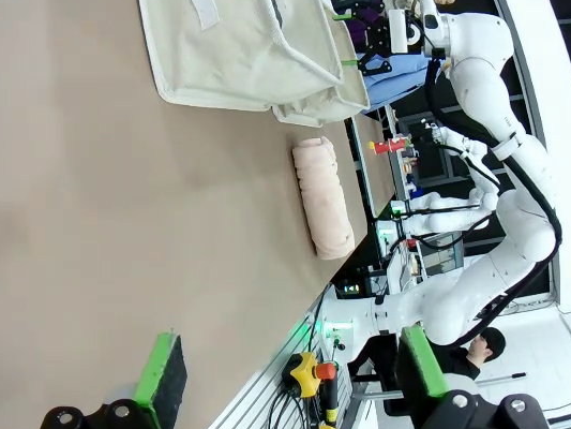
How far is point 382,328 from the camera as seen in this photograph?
1.013 meters

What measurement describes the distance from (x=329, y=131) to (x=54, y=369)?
2.895 ft

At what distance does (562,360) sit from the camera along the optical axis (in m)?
2.661

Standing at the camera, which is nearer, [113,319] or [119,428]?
[119,428]

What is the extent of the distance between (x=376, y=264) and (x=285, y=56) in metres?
1.937

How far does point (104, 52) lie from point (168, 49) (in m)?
0.073

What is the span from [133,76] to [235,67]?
9.8 cm

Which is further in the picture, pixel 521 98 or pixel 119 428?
pixel 521 98

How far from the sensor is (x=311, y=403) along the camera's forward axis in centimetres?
88.0

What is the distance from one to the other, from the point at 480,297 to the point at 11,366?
36.63 inches

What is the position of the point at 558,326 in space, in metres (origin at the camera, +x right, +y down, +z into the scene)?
(2.779, 1.102, 3.142)

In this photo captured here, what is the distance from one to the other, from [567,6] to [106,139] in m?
4.668

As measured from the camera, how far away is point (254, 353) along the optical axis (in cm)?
44.6

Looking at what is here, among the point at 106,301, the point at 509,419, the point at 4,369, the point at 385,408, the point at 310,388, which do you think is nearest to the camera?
the point at 509,419

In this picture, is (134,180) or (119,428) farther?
(134,180)

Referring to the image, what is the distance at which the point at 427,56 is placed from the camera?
655 mm

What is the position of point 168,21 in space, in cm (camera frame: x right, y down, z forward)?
(-11.7, -19.4, 34.7)

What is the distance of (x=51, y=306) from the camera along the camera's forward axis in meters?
0.220

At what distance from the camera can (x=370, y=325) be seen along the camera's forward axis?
1025mm

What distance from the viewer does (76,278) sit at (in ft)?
0.802

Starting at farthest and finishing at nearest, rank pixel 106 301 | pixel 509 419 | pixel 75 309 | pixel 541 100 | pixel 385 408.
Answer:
1. pixel 541 100
2. pixel 385 408
3. pixel 106 301
4. pixel 75 309
5. pixel 509 419

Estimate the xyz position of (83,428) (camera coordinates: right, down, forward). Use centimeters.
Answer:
(-5.6, 5.8, 8.6)

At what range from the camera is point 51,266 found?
0.744ft
